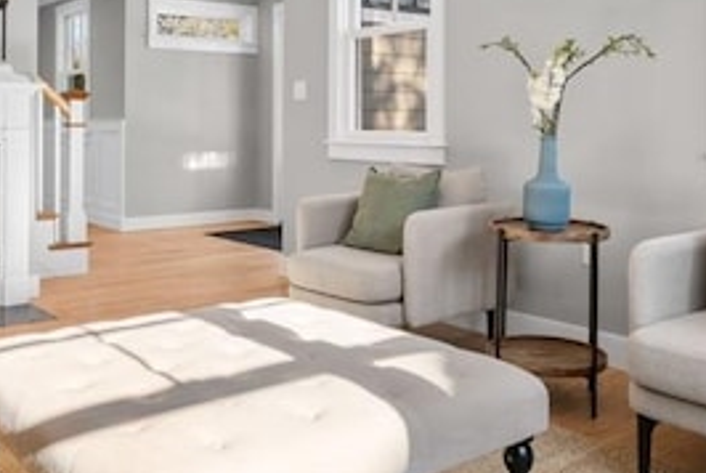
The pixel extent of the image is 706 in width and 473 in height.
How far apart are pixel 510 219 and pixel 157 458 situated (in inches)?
85.1

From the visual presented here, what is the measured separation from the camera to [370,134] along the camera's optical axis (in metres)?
4.76

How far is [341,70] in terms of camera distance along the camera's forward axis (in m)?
4.87

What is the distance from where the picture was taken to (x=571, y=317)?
12.4 ft

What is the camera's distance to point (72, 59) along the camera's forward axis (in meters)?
8.12

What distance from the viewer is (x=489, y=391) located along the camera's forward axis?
190cm

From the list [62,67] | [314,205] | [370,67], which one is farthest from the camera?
[62,67]

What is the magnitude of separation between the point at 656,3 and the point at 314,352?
218cm

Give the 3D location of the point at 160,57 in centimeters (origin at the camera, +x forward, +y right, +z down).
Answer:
(735, -184, -172)

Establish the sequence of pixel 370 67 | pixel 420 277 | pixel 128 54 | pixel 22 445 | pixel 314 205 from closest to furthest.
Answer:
pixel 22 445 → pixel 420 277 → pixel 314 205 → pixel 370 67 → pixel 128 54

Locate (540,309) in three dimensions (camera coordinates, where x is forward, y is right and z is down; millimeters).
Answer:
(3907, 861, 317)

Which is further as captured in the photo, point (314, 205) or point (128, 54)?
point (128, 54)

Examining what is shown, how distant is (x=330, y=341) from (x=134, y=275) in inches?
133

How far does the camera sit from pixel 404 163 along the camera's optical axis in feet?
14.9

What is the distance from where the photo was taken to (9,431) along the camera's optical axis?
169 cm

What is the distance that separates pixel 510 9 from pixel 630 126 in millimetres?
847

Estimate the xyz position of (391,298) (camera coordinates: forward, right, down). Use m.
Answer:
(3.35, 0.15, 0.24)

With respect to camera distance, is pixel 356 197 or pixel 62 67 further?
pixel 62 67

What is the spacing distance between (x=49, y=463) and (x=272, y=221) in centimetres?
652

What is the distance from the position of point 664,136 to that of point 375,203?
1.26 metres

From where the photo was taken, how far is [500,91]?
3.96 m

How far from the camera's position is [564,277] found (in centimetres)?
379

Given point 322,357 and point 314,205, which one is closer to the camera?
point 322,357
